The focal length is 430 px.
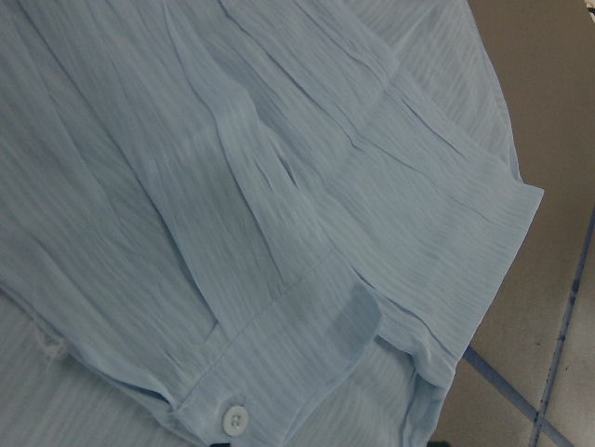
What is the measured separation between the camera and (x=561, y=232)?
1.272 feet

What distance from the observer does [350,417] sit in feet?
0.76

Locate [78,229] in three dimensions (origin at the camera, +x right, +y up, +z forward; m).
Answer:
(-0.081, -0.001, 0.161)

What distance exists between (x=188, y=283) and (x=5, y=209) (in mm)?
71

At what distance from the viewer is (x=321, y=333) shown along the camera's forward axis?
22.1 centimetres

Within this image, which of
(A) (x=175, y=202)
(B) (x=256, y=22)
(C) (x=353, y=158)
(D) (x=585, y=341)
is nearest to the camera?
(A) (x=175, y=202)

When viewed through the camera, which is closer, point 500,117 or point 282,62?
point 282,62

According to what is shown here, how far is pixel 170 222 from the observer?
0.18 metres

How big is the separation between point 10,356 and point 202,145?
10.6cm

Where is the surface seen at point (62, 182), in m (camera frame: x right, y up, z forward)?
(-0.086, 0.016, 0.159)

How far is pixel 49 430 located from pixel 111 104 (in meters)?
0.12

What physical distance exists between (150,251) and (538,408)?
1.098 feet

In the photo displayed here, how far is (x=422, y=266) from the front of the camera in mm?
267

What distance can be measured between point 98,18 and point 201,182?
74 mm

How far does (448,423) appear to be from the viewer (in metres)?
0.28

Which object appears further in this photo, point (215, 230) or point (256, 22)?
point (256, 22)

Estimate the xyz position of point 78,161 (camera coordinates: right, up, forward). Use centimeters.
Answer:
(-8.2, 2.4, 16.2)

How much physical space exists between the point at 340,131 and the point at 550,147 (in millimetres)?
252

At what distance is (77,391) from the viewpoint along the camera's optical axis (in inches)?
6.20

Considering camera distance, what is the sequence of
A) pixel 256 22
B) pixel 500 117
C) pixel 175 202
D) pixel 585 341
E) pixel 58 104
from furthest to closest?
pixel 585 341
pixel 500 117
pixel 256 22
pixel 175 202
pixel 58 104

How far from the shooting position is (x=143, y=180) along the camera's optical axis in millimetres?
175

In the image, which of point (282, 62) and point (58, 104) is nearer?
point (58, 104)

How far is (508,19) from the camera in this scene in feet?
1.17
